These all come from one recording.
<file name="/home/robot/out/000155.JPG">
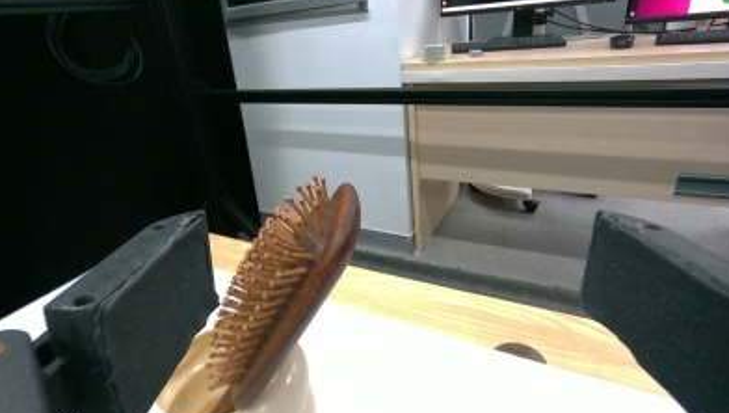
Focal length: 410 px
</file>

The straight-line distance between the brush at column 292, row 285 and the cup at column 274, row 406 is 91 mm.
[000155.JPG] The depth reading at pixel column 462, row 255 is 1586 mm.
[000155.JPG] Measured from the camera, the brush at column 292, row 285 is 182 mm away.
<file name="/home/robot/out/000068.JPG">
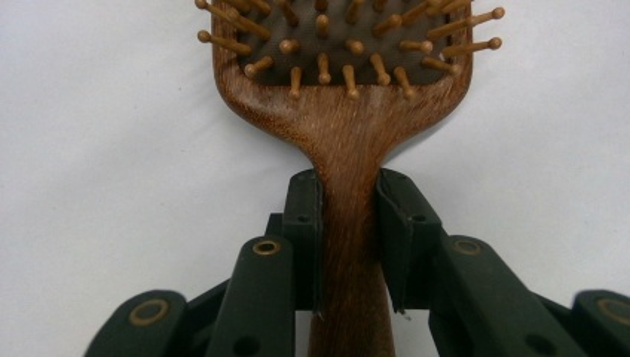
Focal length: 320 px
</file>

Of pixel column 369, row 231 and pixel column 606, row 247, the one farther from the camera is pixel column 606, row 247.
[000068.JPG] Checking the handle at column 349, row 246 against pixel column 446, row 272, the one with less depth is pixel column 446, row 272.
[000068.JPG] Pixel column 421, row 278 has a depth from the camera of 73 mm.
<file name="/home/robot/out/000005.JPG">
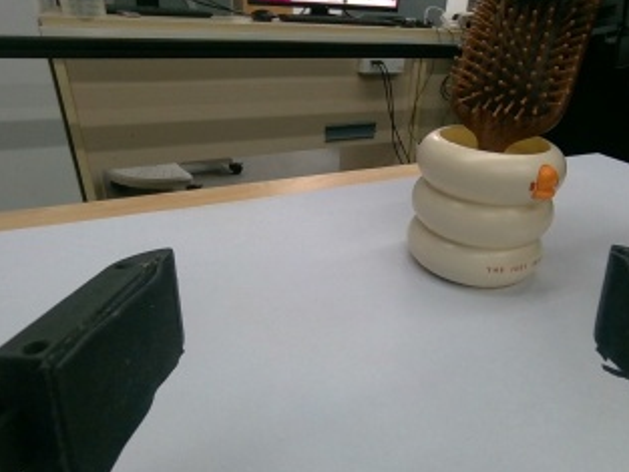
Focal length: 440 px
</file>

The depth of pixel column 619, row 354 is 83 mm.
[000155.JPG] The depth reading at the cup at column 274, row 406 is 227 mm.
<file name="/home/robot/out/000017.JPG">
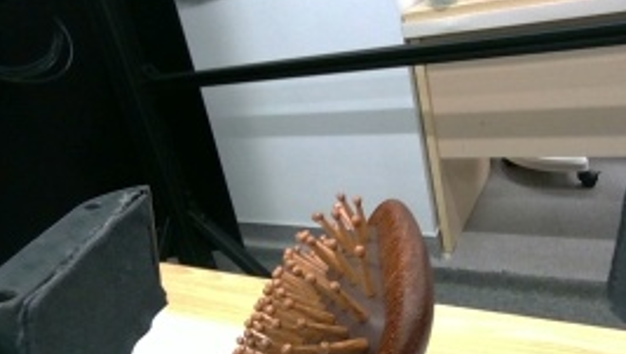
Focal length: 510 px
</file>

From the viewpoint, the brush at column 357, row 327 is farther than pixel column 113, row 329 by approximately 51 mm.
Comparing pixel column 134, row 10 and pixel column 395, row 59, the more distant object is pixel column 134, row 10.
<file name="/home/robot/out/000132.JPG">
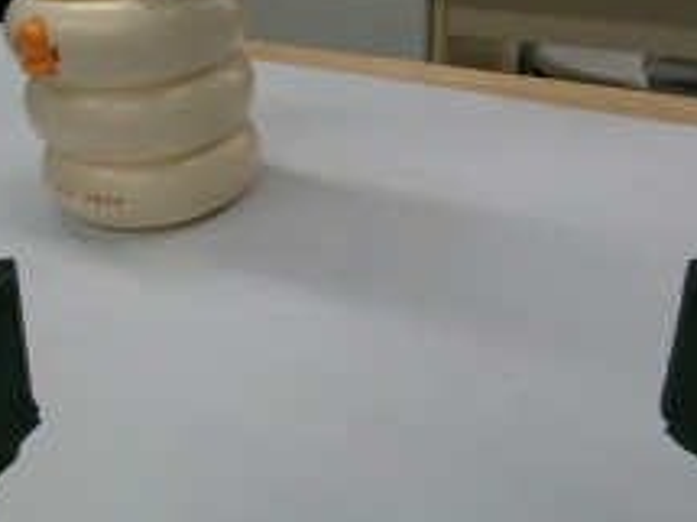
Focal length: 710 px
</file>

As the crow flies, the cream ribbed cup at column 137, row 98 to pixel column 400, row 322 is 134 mm.
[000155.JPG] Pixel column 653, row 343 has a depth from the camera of 76 mm.
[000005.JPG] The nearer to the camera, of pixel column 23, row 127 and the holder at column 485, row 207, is the holder at column 485, row 207.
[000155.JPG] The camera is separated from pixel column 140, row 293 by 69 mm.
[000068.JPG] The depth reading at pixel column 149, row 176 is 112 mm.
